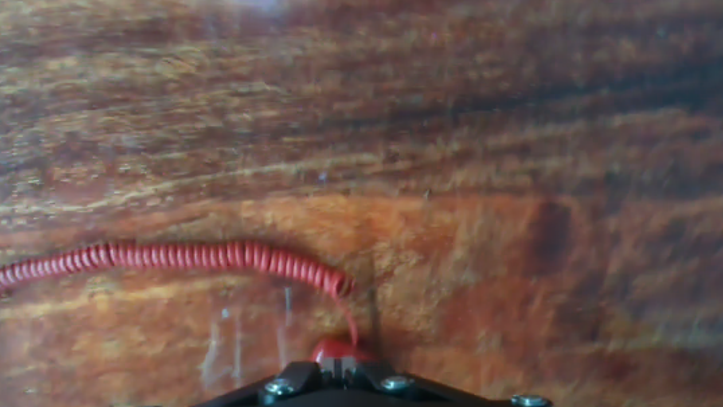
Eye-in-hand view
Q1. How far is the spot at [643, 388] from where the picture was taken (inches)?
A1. 15.7in.

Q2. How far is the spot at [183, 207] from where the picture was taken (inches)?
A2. 15.1in.

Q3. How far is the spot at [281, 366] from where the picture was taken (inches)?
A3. 15.4in.

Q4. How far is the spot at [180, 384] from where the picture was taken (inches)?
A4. 15.4in.

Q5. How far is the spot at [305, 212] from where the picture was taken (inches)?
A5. 15.2in.

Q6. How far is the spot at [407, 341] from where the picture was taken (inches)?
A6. 15.5in.

